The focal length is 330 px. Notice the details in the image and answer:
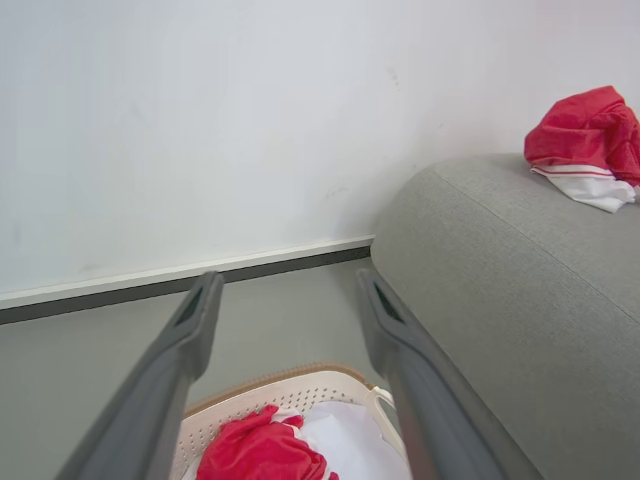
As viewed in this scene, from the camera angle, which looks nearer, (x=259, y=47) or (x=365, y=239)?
(x=259, y=47)

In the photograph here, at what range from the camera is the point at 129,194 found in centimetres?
50.1

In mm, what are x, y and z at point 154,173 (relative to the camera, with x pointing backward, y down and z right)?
(-502, -109, -268)

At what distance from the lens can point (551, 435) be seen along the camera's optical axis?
41.9 cm

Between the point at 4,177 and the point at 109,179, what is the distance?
137mm

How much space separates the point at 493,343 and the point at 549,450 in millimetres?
142

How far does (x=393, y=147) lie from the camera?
0.707 m

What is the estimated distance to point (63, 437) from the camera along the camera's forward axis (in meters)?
0.406

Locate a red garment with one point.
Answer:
(259,453)

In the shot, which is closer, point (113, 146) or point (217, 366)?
point (113, 146)

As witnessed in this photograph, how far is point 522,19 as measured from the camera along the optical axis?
2.165ft

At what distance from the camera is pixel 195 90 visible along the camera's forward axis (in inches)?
18.17

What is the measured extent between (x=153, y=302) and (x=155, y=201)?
0.750 feet

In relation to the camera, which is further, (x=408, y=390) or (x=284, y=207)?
(x=284, y=207)

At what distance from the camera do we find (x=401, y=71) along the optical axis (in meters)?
0.606

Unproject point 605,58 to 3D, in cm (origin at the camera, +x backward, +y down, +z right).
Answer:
(-84.0, -43.6, 68.3)

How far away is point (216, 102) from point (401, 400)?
51.2 cm

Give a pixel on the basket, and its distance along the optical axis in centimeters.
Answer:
[280,393], 42.5 centimeters

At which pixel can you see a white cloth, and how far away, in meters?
(347,441), 0.451 meters

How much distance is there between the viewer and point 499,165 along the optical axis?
0.582 meters
